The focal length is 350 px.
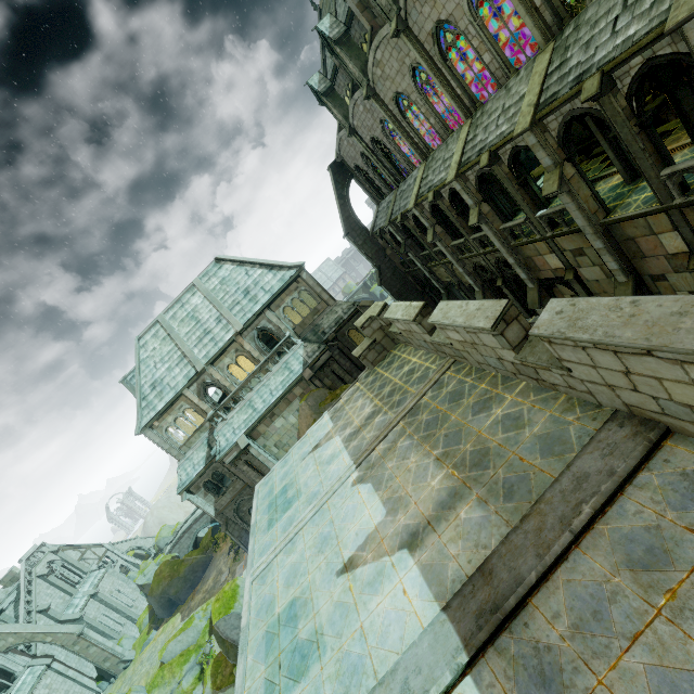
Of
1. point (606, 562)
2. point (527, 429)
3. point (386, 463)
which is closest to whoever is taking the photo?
point (606, 562)

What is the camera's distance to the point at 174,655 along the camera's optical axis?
27.0m

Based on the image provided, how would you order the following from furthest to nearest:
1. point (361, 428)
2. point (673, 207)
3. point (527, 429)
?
point (673, 207) > point (361, 428) > point (527, 429)

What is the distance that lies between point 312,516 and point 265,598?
211cm

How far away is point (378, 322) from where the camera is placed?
1433cm

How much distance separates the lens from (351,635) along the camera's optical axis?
5.91m

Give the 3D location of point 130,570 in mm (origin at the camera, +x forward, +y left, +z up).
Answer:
(51531, 32127, -33254)

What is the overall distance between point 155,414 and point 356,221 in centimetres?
2646

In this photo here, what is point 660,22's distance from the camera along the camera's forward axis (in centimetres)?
962

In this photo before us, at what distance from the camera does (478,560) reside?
17.1 ft

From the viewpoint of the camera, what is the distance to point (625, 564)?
13.3 feet

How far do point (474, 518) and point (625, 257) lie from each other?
16.2 metres

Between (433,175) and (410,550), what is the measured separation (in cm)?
2380

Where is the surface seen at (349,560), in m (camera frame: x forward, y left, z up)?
(7.29, -0.06, -4.48)

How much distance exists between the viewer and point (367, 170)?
34312 millimetres

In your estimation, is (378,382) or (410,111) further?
(410,111)

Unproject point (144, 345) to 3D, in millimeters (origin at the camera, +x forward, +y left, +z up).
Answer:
(30312, 17667, 142)

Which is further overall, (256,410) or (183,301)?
(183,301)

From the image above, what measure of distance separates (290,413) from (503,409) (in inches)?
846

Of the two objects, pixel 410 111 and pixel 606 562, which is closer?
pixel 606 562

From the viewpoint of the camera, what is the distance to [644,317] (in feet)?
12.8

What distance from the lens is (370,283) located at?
6844 cm

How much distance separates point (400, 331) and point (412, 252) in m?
22.0
